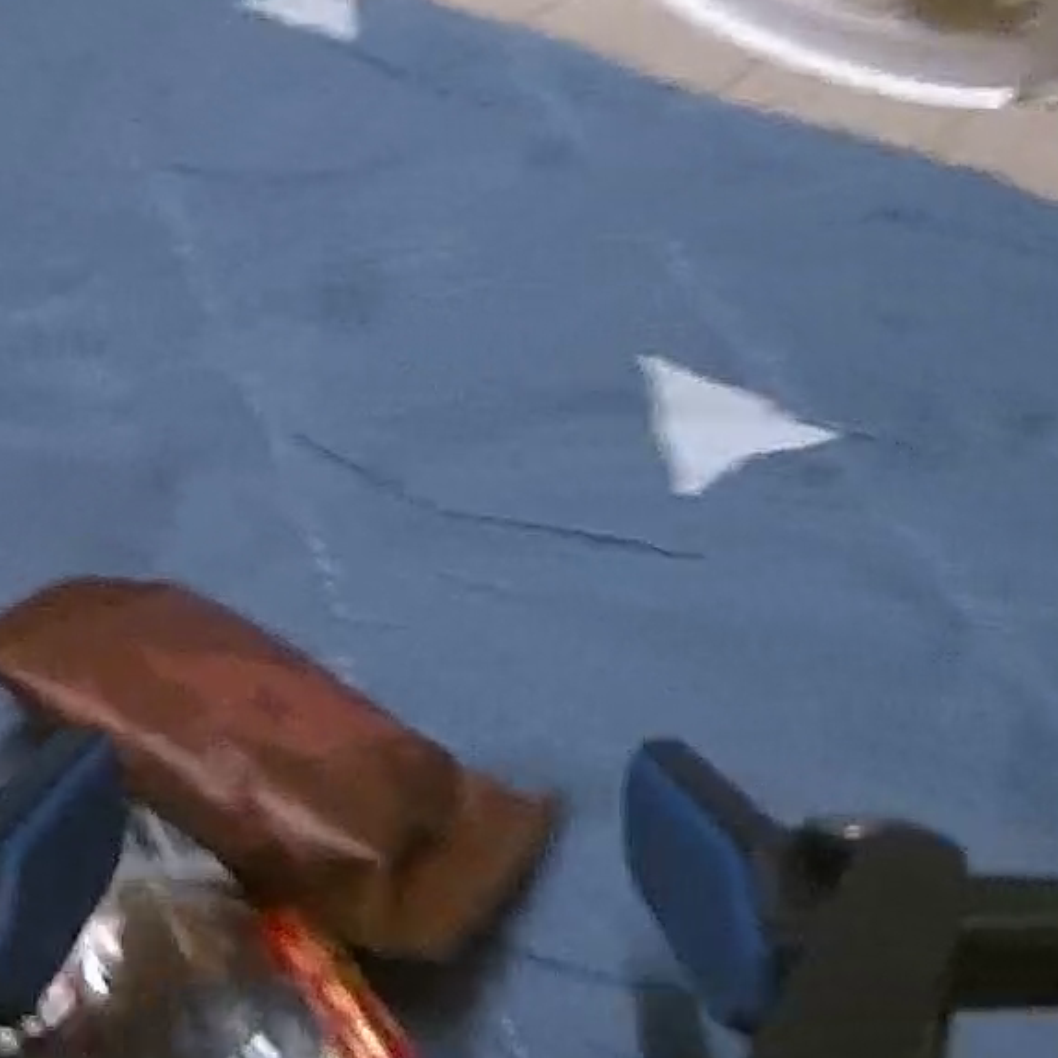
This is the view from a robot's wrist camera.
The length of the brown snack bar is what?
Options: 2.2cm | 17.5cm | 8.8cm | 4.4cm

8.8cm

